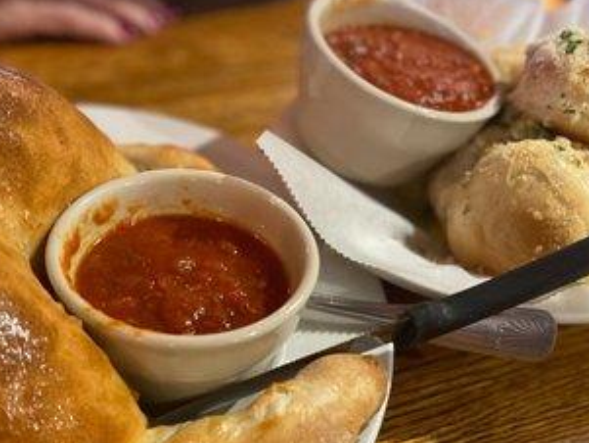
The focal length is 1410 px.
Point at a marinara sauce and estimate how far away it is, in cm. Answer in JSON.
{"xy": [182, 275], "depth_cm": 42.4}
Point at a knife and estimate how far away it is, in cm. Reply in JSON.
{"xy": [433, 318], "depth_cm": 43.5}
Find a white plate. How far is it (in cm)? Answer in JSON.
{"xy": [566, 302], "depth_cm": 45.9}
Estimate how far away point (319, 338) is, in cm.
45.5
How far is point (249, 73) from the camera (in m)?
0.628
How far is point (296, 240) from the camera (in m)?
0.437
